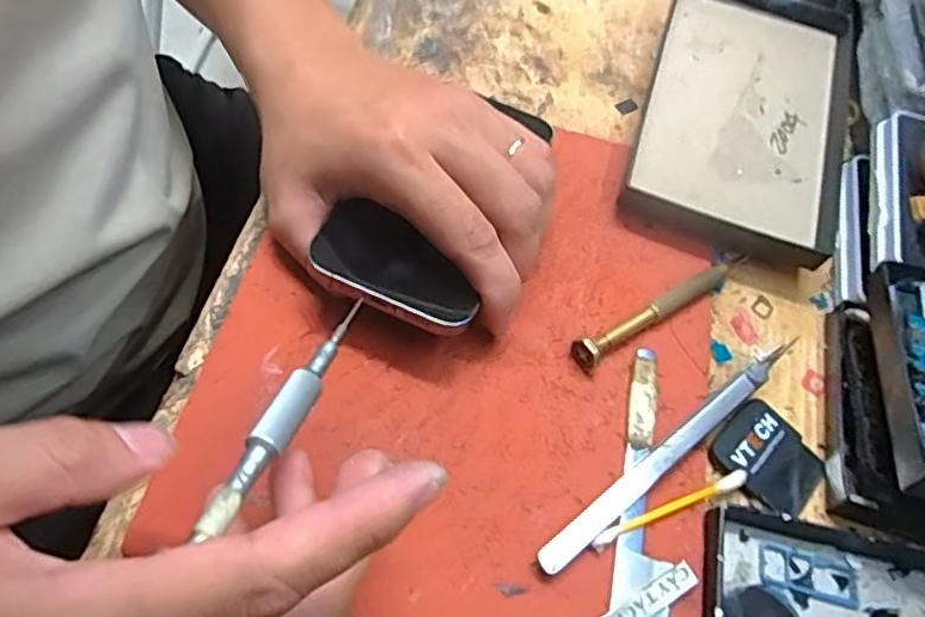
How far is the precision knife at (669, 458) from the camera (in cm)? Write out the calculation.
Edges: (541, 570), (785, 344)
True size across the view ≈ 13.2 cm
Size in pixels = sqrt((785 - 541)^2 + (570 - 344)^2) = 333 px
Focal length ≈ 690 px
Depth = focal length * true size / size in pixels = 690 * 13.2 / 333 = 27.4 cm
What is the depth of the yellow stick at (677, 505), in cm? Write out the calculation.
Edges: (591, 546), (747, 474)
True size across the view ≈ 6.7 cm
Size in pixels = sqrt((747 - 591)^2 + (546 - 474)^2) = 172 px
Depth = focal length * true size / size in pixels = 690 * 6.7 / 172 = 26.9 cm
